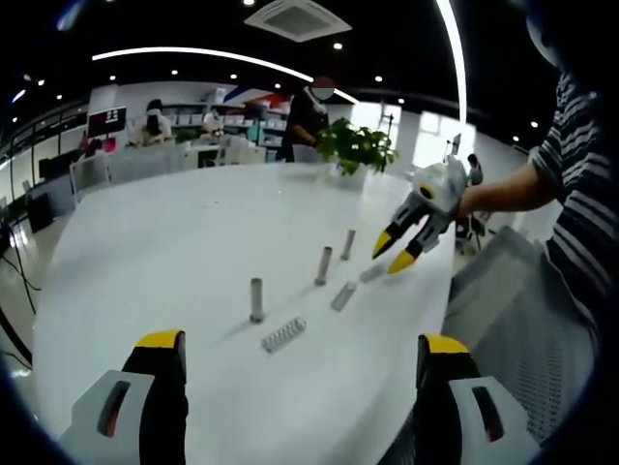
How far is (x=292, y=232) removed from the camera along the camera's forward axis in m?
0.433

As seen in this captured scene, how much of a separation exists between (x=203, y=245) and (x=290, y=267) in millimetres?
166

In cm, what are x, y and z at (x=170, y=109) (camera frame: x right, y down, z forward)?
(-293.1, -280.7, 303.0)

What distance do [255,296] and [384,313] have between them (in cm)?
17.2

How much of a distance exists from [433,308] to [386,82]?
16.586 feet

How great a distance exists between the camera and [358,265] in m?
0.350

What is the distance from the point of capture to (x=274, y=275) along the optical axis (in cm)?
29.7

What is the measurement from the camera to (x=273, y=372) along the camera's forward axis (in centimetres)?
16.3

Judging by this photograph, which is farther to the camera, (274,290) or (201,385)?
(274,290)

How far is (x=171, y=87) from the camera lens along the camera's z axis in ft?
9.097

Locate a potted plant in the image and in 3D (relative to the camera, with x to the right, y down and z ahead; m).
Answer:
[356,147], at (0.228, -0.420, 0.850)

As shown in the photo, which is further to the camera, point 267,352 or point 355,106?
point 355,106

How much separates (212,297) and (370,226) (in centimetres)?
43.0

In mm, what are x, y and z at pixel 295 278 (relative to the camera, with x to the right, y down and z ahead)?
(-16, 57, 299)

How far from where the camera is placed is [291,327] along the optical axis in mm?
213

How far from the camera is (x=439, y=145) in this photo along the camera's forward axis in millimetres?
3648

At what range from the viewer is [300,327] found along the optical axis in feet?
0.712
